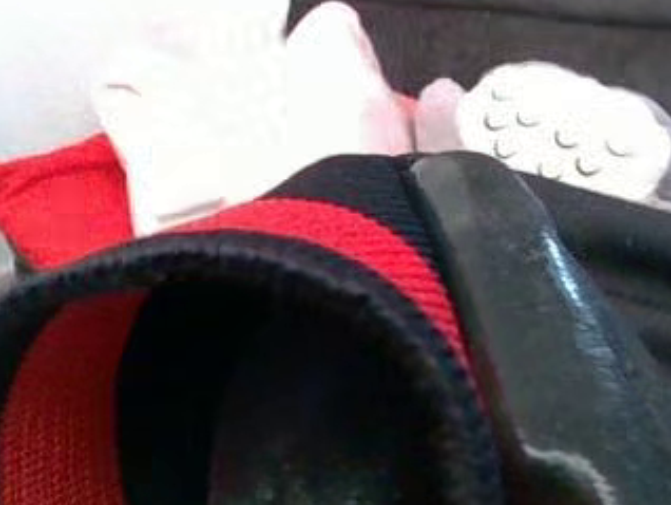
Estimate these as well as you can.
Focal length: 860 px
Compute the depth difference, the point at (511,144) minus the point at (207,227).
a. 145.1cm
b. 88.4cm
b
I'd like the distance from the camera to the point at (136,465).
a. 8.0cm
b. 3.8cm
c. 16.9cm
a
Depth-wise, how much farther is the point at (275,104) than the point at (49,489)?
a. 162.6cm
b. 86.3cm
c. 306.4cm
b
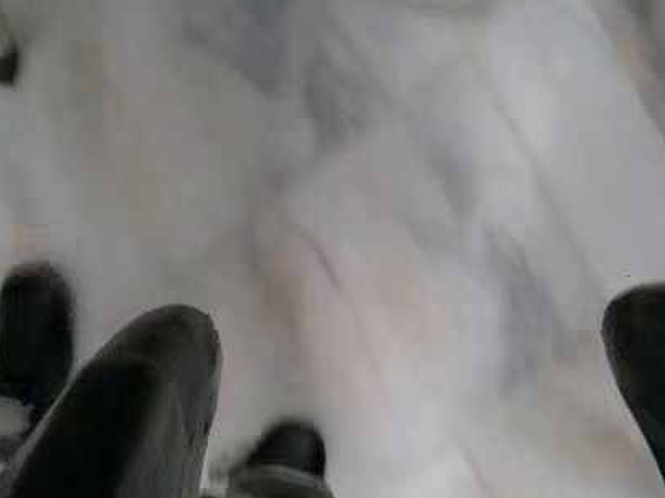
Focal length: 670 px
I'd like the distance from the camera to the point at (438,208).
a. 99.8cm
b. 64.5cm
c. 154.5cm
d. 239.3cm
b
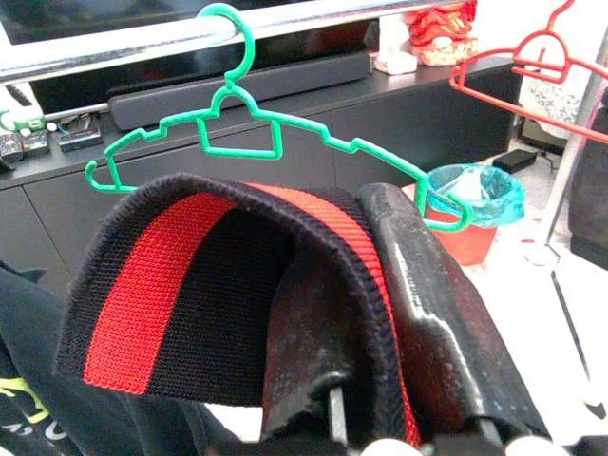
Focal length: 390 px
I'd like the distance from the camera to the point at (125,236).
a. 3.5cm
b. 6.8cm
b
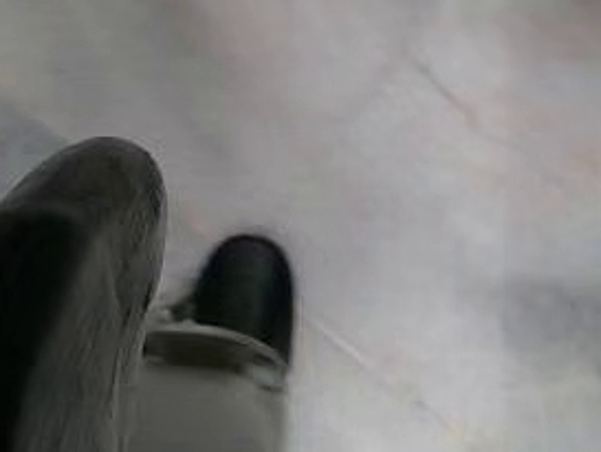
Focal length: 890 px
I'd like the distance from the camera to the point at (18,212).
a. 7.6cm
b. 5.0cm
a
